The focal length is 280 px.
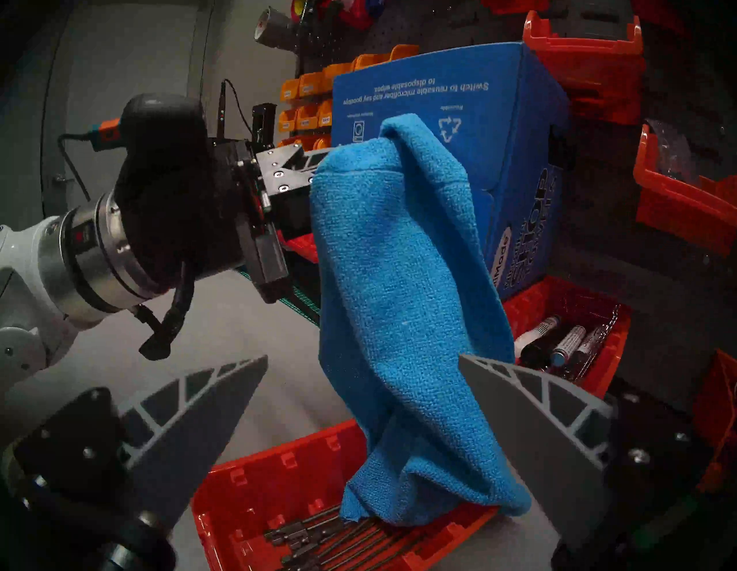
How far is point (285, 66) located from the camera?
101.6 centimetres

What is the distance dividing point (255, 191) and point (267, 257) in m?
0.041

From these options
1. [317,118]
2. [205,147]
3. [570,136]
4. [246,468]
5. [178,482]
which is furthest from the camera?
[317,118]

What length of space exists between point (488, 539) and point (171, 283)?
11.56 inches

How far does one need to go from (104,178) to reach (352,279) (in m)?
2.305

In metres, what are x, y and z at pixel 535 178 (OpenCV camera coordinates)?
(0.124, -0.075, 0.188)

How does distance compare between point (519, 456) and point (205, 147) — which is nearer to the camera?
point (519, 456)

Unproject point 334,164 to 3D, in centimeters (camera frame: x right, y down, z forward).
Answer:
(-1.4, -6.0, 14.0)

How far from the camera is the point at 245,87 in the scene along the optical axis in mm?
1325

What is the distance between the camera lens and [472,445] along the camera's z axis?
0.133 metres

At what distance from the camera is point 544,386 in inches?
2.81

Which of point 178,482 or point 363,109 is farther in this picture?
point 363,109

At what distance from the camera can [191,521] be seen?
6.48 inches

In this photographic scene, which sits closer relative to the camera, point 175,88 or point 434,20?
point 434,20

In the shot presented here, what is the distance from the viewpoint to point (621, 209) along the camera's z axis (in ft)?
0.910

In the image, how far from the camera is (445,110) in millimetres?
176

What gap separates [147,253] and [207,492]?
0.466ft

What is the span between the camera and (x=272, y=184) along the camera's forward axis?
0.147 meters

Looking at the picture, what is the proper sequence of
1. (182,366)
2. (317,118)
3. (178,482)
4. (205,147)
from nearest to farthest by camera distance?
(178,482)
(205,147)
(182,366)
(317,118)

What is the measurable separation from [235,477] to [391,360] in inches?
4.53

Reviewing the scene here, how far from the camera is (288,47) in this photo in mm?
618

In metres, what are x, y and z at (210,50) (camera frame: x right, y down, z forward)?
(-1.103, -1.674, 1.678)

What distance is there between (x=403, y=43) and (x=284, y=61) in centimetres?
80.9
